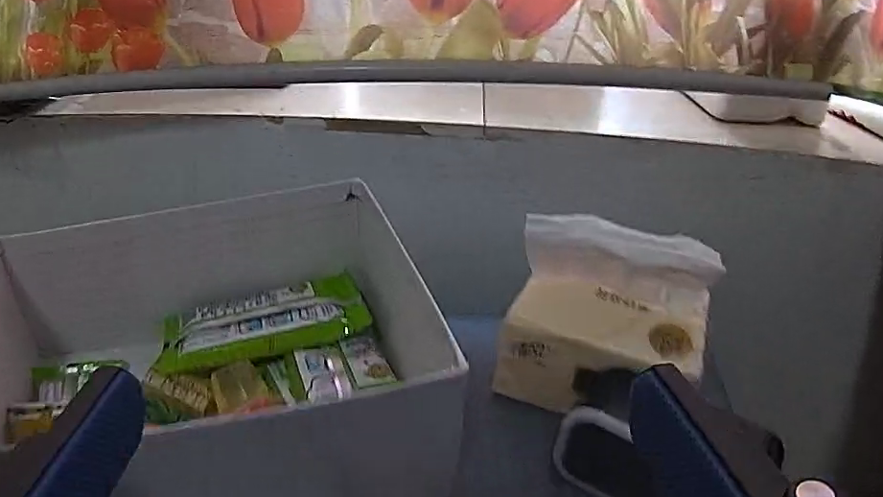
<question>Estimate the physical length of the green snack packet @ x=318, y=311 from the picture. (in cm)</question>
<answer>15.1</answer>
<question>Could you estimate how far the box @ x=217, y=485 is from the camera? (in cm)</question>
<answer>25.9</answer>
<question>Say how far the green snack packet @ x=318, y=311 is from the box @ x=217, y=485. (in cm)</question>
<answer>17.1</answer>
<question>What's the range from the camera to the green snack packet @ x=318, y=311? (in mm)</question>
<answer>414</answer>
